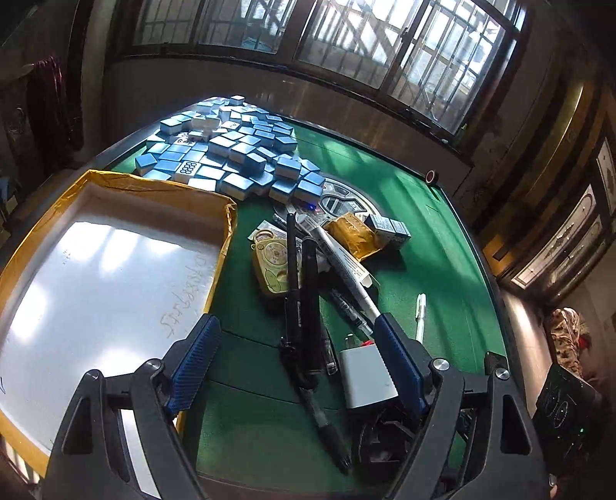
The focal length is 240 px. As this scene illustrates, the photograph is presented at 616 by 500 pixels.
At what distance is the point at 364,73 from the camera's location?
3.700ft

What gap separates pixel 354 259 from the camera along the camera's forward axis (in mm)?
284

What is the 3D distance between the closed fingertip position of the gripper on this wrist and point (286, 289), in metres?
0.11

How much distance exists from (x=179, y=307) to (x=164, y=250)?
0.229 ft

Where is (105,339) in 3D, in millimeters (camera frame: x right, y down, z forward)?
(-165, 75, 146)

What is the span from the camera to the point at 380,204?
46.1 cm

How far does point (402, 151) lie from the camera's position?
1.28 m

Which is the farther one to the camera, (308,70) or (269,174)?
(308,70)

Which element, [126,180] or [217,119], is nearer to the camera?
[126,180]

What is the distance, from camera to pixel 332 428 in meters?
0.16

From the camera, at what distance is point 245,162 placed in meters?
0.36

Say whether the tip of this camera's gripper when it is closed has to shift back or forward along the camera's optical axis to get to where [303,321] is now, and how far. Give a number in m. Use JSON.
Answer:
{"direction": "forward", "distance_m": 0.088}

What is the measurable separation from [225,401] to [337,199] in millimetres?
360

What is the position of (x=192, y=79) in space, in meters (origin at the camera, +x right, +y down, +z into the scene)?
(-0.636, -1.064, 1.064)

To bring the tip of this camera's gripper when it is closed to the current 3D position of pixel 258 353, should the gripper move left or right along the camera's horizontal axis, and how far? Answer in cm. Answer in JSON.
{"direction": "left", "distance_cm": 3.4}

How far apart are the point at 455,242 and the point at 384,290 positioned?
344mm

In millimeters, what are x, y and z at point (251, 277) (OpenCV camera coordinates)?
(-48, 27, 254)

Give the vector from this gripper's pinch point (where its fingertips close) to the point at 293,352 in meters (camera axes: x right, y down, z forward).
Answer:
(-0.002, 0.056, 0.073)

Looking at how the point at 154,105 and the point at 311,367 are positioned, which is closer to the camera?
the point at 311,367

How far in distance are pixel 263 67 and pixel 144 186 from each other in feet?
4.15

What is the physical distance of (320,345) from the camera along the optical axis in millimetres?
214

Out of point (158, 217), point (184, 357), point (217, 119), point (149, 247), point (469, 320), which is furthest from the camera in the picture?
point (217, 119)

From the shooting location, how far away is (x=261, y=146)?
40.2 centimetres

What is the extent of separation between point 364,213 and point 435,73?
137.5cm

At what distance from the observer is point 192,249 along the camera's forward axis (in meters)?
0.24

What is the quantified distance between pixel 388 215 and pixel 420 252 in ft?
0.32

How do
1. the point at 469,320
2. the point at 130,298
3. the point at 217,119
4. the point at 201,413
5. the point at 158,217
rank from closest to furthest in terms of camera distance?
the point at 201,413 < the point at 130,298 < the point at 158,217 < the point at 469,320 < the point at 217,119
